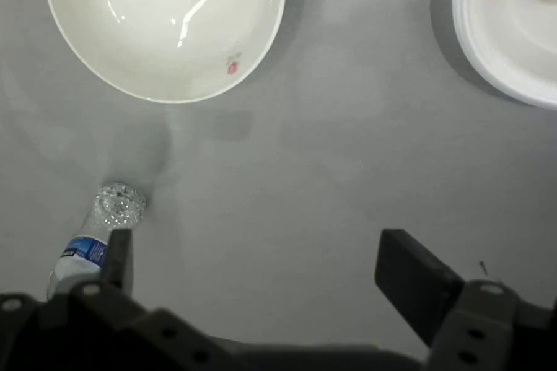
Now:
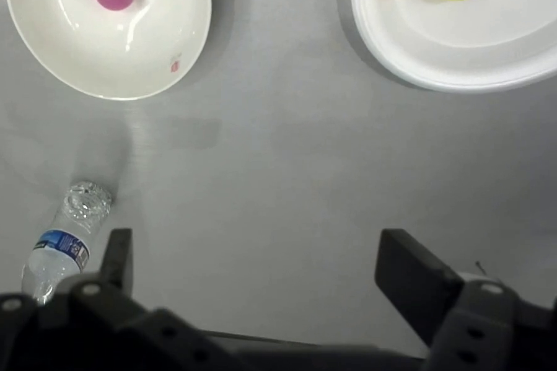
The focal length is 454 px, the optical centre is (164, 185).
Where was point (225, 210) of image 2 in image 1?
[270, 222]
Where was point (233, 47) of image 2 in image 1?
[298, 46]
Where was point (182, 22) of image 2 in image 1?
[243, 17]
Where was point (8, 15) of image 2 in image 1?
[44, 1]
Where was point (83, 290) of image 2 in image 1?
on the gripper
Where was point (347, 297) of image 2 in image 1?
[397, 321]
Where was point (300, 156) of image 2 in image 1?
[362, 170]
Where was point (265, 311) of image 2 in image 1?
[303, 328]
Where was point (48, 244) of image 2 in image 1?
[77, 252]
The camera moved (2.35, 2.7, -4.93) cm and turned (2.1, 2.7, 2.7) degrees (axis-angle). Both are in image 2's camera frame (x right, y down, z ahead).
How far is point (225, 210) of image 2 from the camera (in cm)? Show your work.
Match in image 1: (270, 222)
Lens distortion: small
With the camera's turn undone = (270, 222) rotated by (-2.1, -2.7, -2.7) degrees = (250, 234)
Shift in x = 250 - 225 = 25 px
Pixels from centre = 250 - 164 = 86 px
Depth = (focal length · move right - pixels from centre · move ahead) / shift = (454 · 2.35 - 86 · (-4.93)) / 25 = (1066.9 - (-423.98)) / 25 = 1490.88 / 25 = 59.6 cm
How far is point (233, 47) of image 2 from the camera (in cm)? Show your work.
Match in image 1: (298, 46)
Lens distortion: small
With the camera's turn undone = (298, 46) rotated by (-2.1, -2.7, -2.7) degrees = (268, 60)
Shift in x = 268 - 233 = 35 px
Pixels from centre = 268 - 164 = 104 px
Depth = (focal length · move right - pixels from centre · move ahead) / shift = (454 · 2.35 - 104 · (-4.93)) / 35 = (1066.9 - (-512.72)) / 35 = 1579.62 / 35 = 45.1 cm
